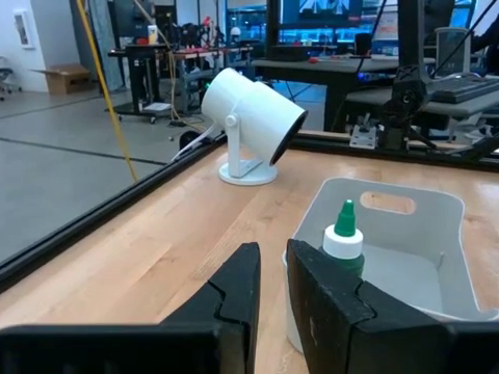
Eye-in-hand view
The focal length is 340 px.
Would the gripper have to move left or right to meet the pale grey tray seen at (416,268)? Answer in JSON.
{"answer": "right"}
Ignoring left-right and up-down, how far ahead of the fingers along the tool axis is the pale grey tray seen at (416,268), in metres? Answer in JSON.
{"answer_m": 0.216}
